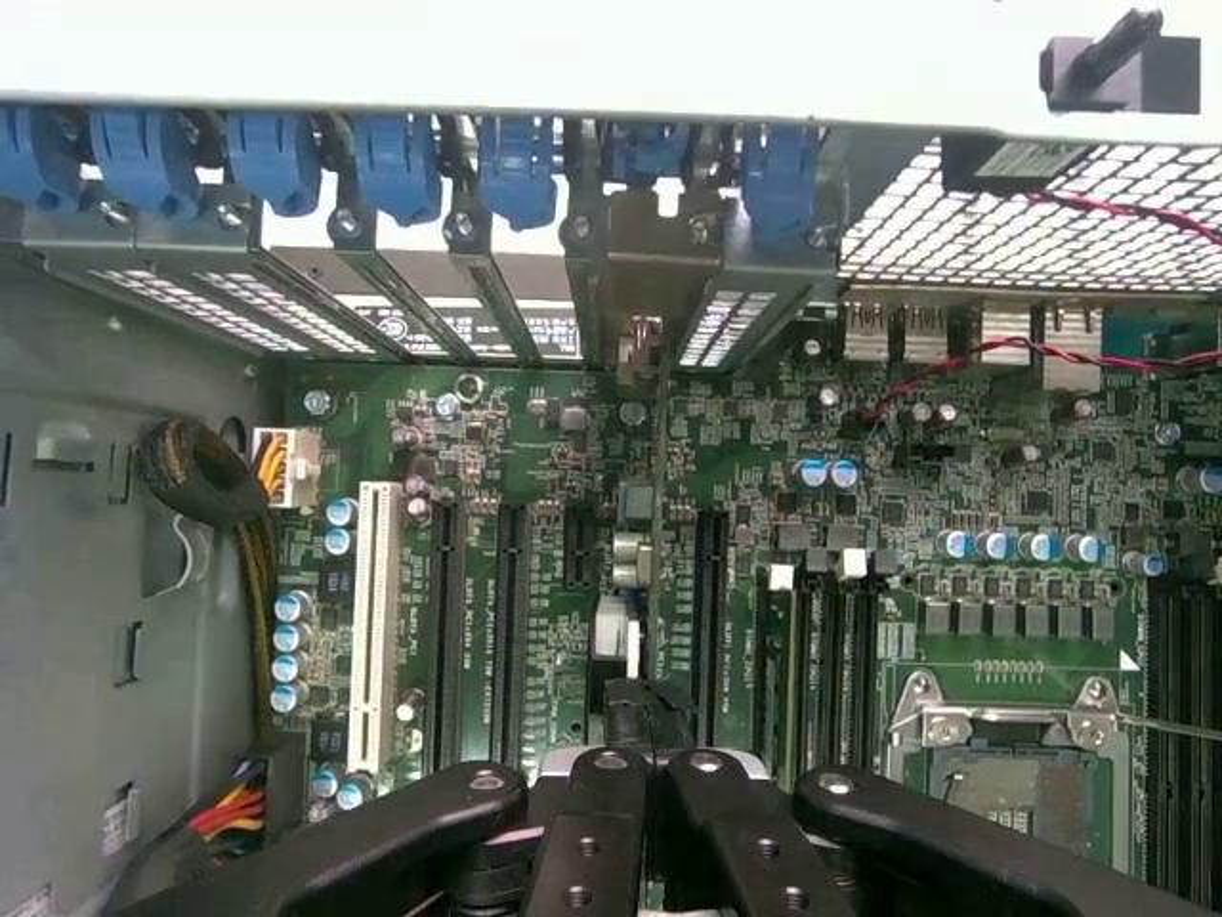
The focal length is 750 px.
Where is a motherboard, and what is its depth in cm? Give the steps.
Pixel: (905, 587)
Opposite edges: (280, 560), (1160, 621)
Size in pixels = sqrt((1160 - 280)**2 + (621 - 560)**2) = 882 px
Actual size ~ 27.6 cm
Distance = focal length * actual size / size in pixels = 750 * 27.6 / 882 = 23.5 cm
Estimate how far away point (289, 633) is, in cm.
22.6
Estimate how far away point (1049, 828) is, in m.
0.230
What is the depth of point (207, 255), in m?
0.133
